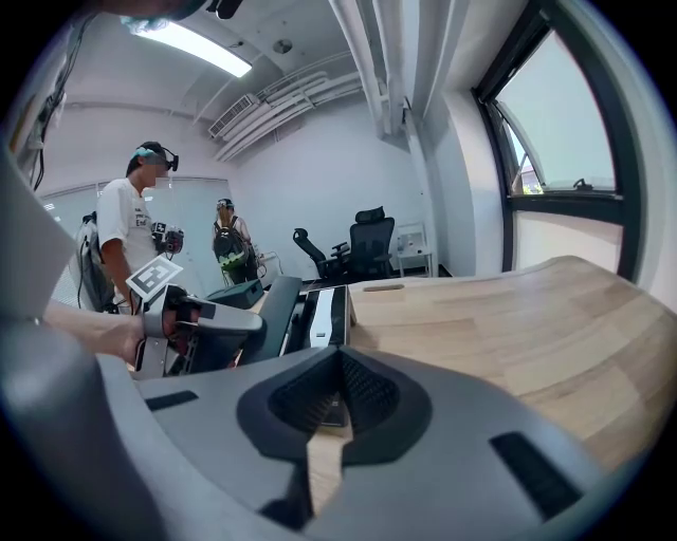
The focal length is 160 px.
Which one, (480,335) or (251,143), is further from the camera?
(251,143)

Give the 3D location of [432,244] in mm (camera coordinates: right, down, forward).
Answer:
(1033, -258, 1587)

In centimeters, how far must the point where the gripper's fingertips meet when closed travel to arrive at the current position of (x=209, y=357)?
15.9

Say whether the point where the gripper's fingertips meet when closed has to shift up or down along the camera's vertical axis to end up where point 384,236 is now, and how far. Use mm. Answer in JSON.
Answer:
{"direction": "up", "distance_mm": 360}

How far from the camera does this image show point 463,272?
1241 mm

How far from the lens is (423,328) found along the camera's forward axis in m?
0.247

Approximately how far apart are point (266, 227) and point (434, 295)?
2922 millimetres

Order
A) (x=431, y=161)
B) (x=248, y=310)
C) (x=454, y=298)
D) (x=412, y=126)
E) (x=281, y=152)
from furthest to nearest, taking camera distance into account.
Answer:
(x=281, y=152) > (x=431, y=161) > (x=412, y=126) > (x=248, y=310) > (x=454, y=298)

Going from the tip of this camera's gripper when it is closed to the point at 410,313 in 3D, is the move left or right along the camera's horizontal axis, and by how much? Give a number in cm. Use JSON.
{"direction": "right", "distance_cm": 15.4}

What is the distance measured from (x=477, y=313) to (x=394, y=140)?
2.347 meters

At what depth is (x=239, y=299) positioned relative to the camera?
1.655ft

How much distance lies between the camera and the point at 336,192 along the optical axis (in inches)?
85.13

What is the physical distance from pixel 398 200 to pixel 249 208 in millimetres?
2586

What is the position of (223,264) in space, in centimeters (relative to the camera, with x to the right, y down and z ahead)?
(-113.0, -3.6, 139.7)

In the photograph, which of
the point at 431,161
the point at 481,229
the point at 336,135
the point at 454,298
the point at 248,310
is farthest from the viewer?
the point at 336,135

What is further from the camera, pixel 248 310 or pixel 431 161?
pixel 431 161

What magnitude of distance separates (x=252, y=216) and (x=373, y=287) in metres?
3.017

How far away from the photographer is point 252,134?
1860mm

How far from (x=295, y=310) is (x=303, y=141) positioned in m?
2.746

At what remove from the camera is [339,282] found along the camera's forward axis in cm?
143.9

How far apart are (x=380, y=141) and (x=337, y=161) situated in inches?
25.20

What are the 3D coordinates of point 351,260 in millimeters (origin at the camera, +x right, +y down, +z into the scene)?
(152, -83, 1686)

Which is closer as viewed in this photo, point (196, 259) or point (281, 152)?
point (196, 259)

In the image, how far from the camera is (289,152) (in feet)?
7.080

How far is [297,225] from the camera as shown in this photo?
8.226ft

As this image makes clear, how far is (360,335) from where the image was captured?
0.906ft

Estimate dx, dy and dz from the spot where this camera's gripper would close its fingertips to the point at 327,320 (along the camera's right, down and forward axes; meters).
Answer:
(-0.007, 0.018, 0.103)
